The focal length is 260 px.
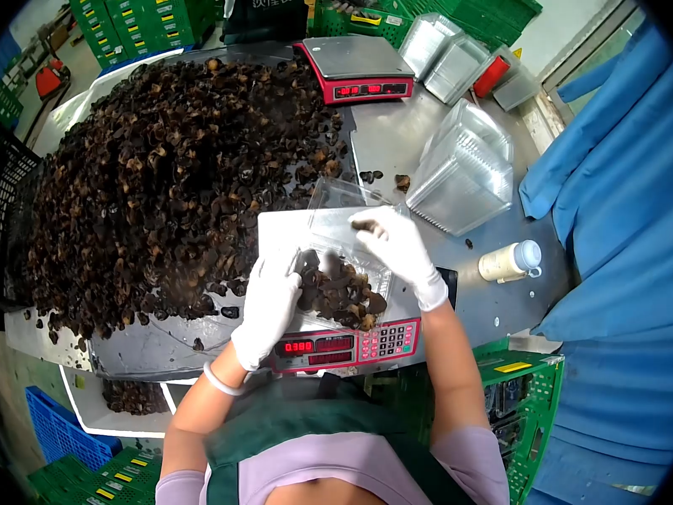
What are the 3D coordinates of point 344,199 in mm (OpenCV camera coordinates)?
(20, -124, 600)

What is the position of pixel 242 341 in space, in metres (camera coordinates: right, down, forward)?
(-0.124, 0.118, 0.314)

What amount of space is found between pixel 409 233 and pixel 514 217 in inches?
24.35

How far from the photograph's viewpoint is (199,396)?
283mm

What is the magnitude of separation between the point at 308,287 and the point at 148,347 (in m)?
0.432

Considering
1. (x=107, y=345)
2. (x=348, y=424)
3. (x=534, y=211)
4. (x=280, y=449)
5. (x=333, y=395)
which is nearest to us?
(x=280, y=449)

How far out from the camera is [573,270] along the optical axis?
74.8cm

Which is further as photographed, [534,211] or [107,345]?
[534,211]

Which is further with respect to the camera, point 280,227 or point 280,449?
point 280,227

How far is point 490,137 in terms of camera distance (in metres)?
0.518

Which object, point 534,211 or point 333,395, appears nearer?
point 333,395

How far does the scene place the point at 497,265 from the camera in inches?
21.68

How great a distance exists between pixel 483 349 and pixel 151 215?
102.3 cm

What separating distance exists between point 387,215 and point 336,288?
14.1 centimetres

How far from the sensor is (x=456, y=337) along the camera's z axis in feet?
1.101

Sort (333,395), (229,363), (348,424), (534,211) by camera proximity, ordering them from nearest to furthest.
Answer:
(348,424)
(229,363)
(333,395)
(534,211)

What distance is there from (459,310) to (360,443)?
480 mm

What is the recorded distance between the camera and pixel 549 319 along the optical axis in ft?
1.999

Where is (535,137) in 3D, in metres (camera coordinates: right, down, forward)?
(0.940, -0.545, 0.862)

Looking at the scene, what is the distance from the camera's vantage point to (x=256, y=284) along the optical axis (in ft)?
1.195

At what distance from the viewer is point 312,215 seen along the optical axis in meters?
0.481

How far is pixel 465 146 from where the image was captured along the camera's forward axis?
492 mm

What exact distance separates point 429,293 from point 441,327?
61mm
